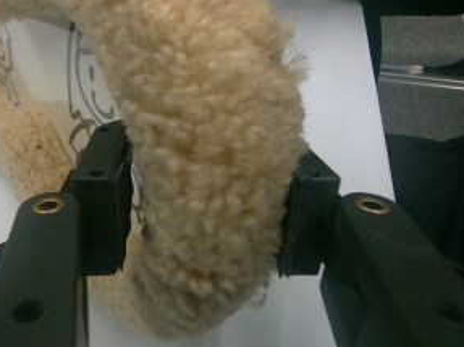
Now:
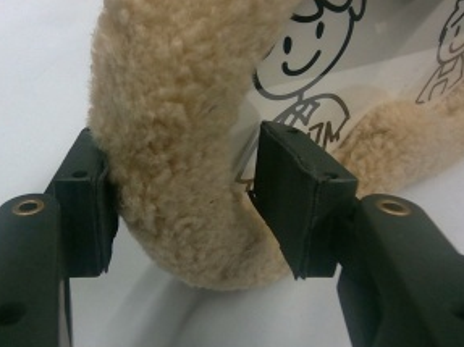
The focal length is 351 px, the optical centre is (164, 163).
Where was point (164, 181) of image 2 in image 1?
moved
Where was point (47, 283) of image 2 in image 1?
on the gripper
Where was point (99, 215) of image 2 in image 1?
on the gripper
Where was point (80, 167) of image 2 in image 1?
on the gripper
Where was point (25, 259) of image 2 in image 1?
on the gripper
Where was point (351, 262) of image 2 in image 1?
on the gripper
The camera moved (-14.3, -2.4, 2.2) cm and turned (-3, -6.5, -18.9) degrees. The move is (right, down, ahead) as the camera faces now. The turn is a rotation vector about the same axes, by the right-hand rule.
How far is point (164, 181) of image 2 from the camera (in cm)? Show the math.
Same point in image 1: it moved, so can't triangulate
Estimated depth: about 8.3 cm
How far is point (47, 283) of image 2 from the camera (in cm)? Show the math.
Same point in image 1: it moves with the camera, so can't triangulate
Estimated depth: about 5.6 cm
